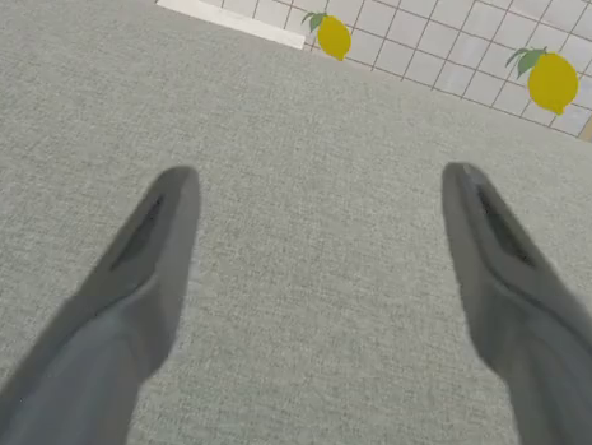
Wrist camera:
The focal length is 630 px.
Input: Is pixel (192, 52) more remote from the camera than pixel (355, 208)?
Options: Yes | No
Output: Yes
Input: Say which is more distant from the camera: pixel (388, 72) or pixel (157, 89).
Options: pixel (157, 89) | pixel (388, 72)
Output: pixel (388, 72)
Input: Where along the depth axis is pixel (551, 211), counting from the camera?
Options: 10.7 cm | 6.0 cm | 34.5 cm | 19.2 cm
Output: 34.5 cm
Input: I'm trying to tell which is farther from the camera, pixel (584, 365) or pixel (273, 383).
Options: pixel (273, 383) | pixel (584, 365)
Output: pixel (273, 383)
